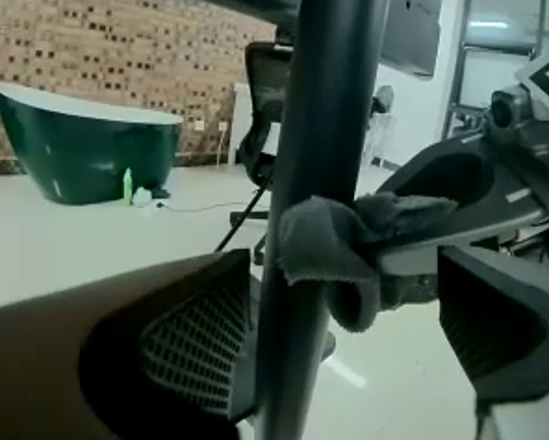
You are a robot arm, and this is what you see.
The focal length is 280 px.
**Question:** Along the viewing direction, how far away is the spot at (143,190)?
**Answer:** 200.1 centimeters

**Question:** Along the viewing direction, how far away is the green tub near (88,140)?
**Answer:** 162.6 centimeters

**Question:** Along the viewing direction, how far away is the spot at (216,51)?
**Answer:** 236.9 centimeters

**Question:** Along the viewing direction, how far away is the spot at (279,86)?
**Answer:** 129.0 centimeters

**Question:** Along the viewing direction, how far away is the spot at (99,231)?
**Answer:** 163.9 centimeters

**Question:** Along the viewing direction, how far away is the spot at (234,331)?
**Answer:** 10.0 centimeters

